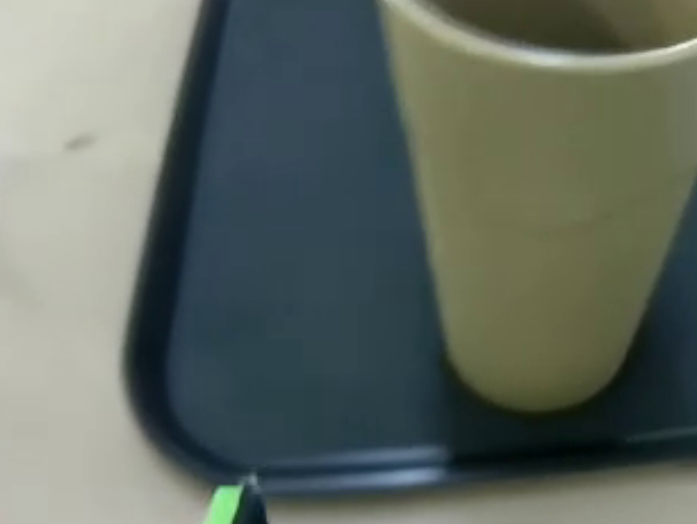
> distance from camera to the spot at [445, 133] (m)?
0.170 metres.
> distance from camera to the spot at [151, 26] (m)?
0.430 metres.
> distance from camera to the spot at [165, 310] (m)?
0.311 metres.
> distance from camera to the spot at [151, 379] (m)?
0.290 metres.
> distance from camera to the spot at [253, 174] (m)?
0.352 metres.
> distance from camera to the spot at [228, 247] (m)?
0.331 metres.
